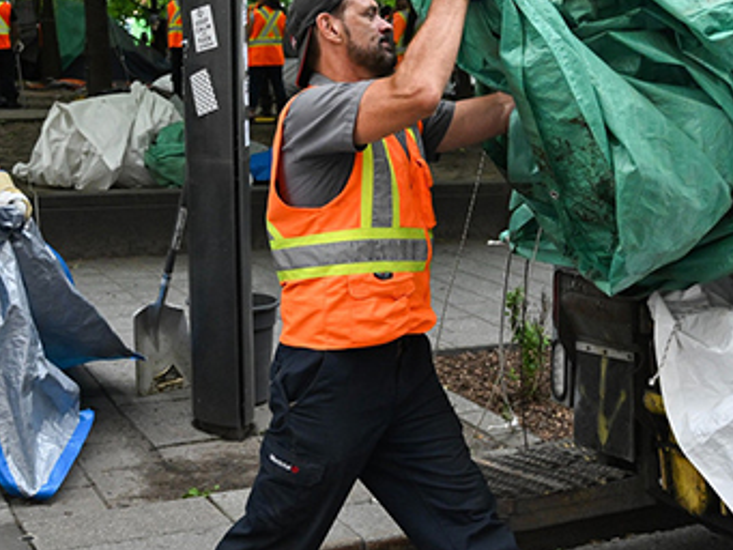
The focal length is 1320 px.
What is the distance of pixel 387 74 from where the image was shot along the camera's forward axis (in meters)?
3.07

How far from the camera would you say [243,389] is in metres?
5.06

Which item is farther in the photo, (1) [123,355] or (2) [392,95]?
(1) [123,355]

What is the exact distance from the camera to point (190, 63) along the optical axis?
16.6 ft

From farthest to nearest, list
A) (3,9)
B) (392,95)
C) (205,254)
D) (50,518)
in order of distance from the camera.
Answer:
(3,9)
(205,254)
(50,518)
(392,95)

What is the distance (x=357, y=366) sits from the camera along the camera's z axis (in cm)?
287

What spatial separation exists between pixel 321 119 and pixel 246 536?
3.08 feet

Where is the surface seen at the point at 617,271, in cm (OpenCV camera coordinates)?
(54, -1, 282)

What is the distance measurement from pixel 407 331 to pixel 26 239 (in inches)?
84.2

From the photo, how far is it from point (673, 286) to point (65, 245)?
21.3 feet

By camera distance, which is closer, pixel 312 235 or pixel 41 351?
pixel 312 235

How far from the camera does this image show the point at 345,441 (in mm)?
2867

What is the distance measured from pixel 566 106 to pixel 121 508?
2277mm

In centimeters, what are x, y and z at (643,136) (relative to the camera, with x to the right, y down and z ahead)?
(57, -29, 269)

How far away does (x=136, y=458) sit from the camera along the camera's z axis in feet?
15.7

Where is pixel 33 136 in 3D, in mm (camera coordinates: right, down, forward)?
(-2634, -1101, 10681)

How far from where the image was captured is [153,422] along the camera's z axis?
522 cm

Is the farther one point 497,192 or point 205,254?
point 497,192

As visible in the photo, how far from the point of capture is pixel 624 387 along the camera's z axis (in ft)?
10.9

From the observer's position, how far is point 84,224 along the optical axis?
9.03 m

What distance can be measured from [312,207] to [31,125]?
8.38m

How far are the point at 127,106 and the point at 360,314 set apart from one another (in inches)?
299

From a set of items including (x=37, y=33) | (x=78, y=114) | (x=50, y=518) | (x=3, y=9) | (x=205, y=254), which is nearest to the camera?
(x=50, y=518)
